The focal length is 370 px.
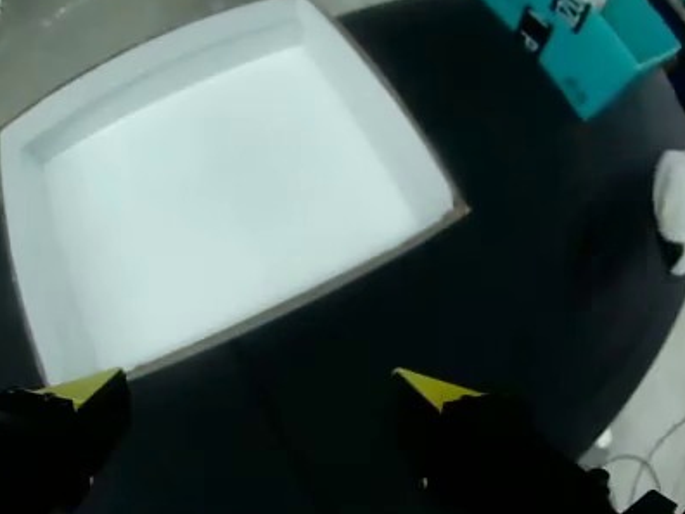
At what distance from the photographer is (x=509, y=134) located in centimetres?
43.8

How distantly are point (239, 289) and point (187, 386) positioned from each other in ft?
0.368

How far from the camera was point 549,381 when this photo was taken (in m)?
0.385

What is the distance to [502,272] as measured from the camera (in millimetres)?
398

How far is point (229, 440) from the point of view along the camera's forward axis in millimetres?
320

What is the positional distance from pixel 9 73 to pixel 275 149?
0.997 m

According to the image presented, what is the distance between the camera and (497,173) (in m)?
0.422

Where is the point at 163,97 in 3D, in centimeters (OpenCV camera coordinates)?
(-20.9, -19.4, 37.2)

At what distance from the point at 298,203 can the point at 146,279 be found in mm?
178

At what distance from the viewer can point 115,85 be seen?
30.2 cm

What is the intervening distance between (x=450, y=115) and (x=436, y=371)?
11.90 inches

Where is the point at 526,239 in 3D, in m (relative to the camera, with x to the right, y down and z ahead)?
(0.230, -0.018, 0.411)

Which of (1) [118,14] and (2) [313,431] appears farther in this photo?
(1) [118,14]

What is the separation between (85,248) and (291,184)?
0.241 metres

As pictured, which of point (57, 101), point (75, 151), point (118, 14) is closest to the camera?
point (57, 101)

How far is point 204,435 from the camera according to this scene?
31.7 centimetres

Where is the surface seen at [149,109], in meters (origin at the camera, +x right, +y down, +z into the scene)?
(-0.226, -0.179, 0.369)

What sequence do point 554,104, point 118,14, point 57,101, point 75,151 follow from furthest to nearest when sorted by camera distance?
point 118,14 → point 554,104 → point 75,151 → point 57,101

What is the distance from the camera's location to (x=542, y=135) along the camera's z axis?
44.9 centimetres

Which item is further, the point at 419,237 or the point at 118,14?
the point at 118,14

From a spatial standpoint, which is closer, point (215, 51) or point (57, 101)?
point (57, 101)

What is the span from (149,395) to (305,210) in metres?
0.252

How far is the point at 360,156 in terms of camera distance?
0.396m
